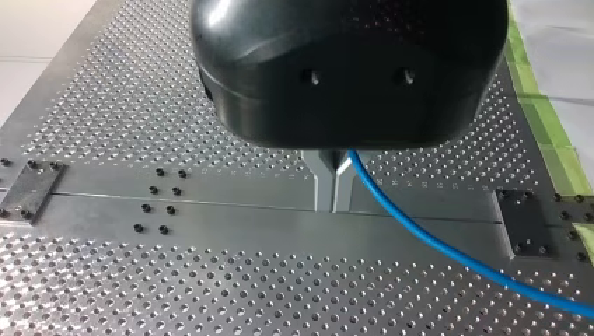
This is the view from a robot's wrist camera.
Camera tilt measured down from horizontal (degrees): 48
